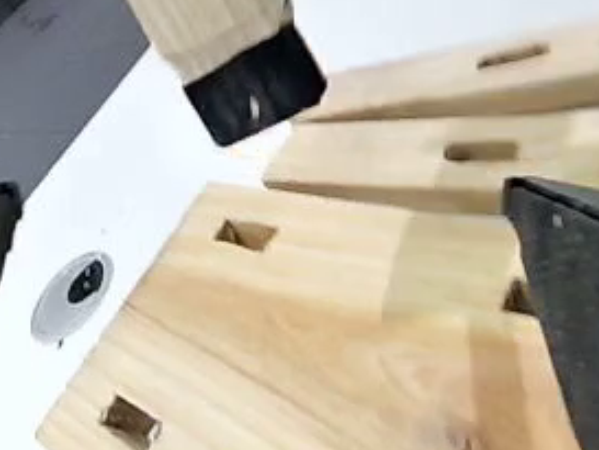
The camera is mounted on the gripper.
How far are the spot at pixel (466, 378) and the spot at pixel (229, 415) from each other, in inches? 3in
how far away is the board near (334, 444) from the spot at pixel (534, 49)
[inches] 7in
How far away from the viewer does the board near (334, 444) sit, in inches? 8in
